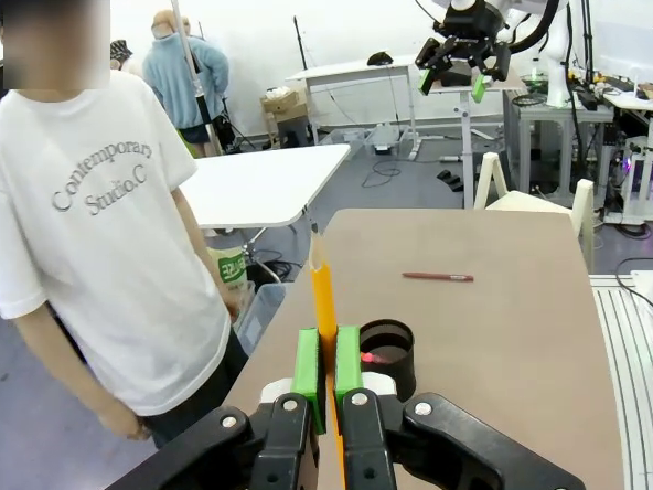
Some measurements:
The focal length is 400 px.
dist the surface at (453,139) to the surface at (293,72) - 190.7 cm
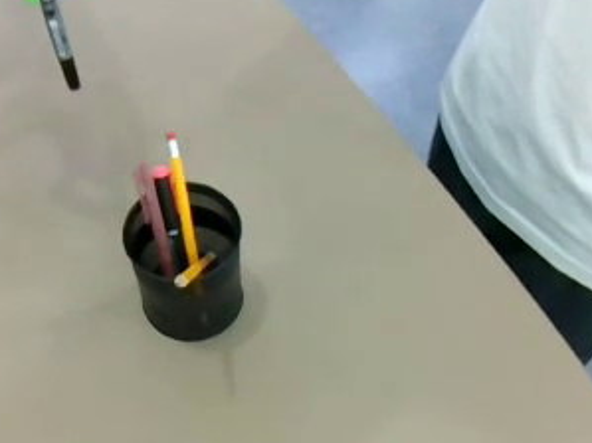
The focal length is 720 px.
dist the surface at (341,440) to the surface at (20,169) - 38.2 cm
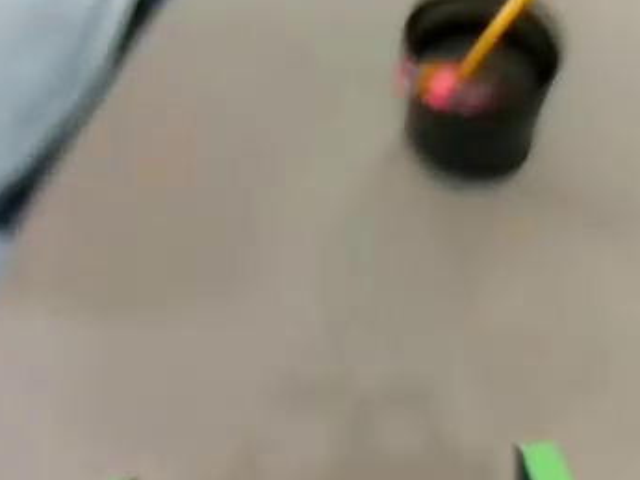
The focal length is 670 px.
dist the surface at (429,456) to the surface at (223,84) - 27.9 cm
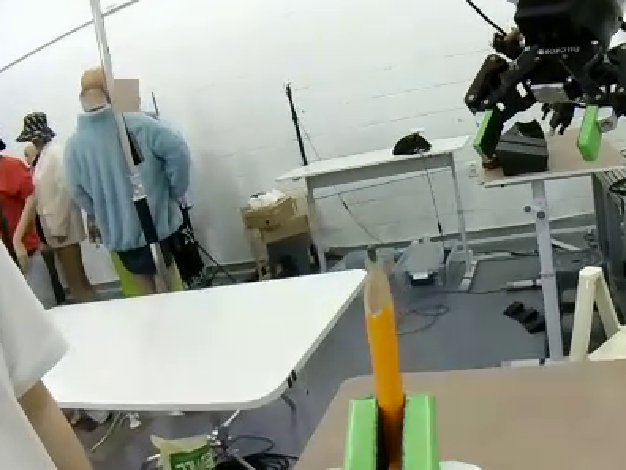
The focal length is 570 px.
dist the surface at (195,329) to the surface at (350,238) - 315.9 cm
